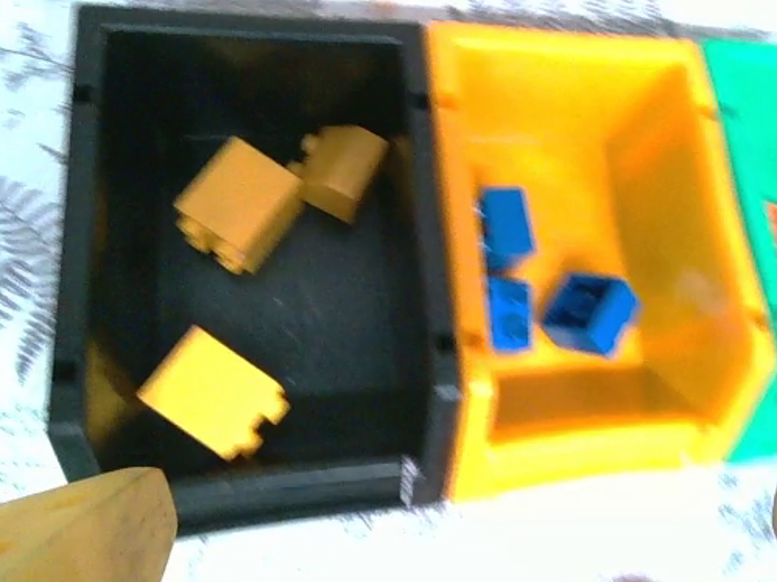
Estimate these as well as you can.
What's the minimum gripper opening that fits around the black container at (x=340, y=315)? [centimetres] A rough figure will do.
12
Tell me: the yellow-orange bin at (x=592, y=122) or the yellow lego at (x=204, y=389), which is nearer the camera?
yellow lego
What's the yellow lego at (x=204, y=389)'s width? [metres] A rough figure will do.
0.04
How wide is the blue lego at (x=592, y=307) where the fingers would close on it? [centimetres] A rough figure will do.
3
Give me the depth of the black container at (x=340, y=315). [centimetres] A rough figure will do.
27
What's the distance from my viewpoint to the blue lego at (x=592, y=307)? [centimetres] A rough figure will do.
27
